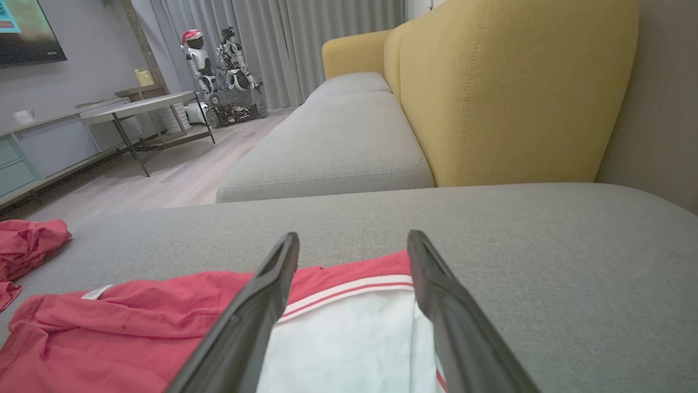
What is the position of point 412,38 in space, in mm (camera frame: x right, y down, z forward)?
(226, -645, 947)

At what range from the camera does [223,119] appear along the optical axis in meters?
3.076

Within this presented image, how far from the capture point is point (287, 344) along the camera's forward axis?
21.5cm

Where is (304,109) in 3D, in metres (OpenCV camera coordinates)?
(-0.210, -0.513, 1.256)

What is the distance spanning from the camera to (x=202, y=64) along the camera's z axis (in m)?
3.166

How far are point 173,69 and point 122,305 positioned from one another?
4.315m

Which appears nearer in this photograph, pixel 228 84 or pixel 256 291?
pixel 256 291

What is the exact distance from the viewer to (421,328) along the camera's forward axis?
0.218 m

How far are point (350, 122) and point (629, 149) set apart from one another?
27.80 inches

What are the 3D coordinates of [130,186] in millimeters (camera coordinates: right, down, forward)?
(-1494, -221, 1797)

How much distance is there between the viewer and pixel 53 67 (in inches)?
80.31

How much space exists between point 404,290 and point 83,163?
2.789m

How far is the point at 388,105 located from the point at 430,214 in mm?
920

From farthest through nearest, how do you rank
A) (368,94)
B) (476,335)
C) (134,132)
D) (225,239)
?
(134,132) → (368,94) → (225,239) → (476,335)

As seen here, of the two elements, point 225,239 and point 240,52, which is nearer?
point 225,239

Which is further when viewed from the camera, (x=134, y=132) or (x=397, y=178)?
(x=134, y=132)

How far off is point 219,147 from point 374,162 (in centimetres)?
212.5

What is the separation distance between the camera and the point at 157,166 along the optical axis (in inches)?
83.24

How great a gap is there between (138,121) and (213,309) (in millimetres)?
3181

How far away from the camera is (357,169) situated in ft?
2.109

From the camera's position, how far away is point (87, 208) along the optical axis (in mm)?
1592

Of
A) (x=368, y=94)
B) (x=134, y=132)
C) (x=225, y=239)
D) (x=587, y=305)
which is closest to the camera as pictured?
(x=587, y=305)

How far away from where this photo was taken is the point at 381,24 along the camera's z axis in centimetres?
315.0
